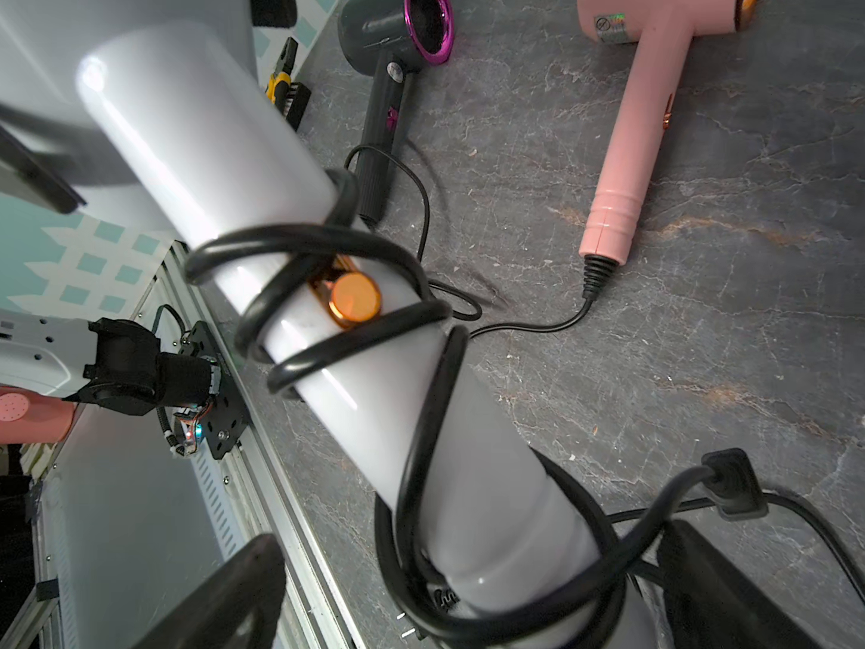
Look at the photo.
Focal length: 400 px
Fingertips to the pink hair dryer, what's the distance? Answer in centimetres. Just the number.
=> 34.0
